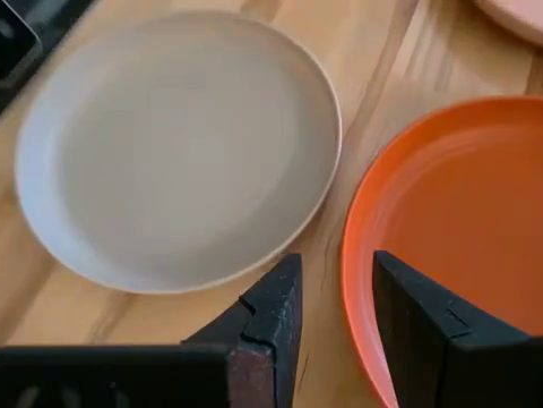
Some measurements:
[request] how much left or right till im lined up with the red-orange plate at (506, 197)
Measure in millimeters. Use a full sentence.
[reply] With respect to the gripper tips, the lateral displacement of the red-orange plate at (506, 197) is 108 millimeters to the right.
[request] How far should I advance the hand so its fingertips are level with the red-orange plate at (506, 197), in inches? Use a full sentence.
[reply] Projected onto the approach axis, the distance from the fingertips to the red-orange plate at (506, 197) comes to 4.2 inches.
